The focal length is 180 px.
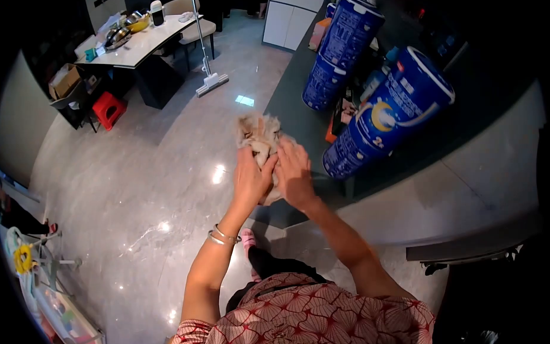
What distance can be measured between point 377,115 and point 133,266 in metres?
1.588

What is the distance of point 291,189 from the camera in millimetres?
359

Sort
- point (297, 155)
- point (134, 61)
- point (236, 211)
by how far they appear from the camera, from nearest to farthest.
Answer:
point (236, 211), point (297, 155), point (134, 61)

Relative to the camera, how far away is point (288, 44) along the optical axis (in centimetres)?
191.0

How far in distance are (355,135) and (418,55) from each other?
18.5 cm

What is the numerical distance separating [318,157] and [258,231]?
92.5 cm

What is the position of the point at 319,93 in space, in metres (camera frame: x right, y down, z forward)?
(0.119, -0.206, 0.439)

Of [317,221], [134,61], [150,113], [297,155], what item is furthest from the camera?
[150,113]

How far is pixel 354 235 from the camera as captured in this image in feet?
1.137

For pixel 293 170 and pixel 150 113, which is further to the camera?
pixel 150 113

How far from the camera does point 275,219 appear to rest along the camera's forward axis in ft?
3.967

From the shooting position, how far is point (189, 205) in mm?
1212

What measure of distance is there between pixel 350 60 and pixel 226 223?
42.2 centimetres

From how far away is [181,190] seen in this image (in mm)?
1262

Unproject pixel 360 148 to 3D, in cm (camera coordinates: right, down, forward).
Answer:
(15.4, -4.1, 30.2)

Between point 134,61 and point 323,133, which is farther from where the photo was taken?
point 134,61

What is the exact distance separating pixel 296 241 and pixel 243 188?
1.027 m

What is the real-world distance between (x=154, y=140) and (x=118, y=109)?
2.048ft

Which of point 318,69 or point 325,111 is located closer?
point 318,69

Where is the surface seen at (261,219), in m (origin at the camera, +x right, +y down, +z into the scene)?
(-0.091, 0.333, 1.253)

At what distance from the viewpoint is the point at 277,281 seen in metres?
0.400

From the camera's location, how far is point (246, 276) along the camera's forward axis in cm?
107.0

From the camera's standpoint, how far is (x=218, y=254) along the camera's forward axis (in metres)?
0.293
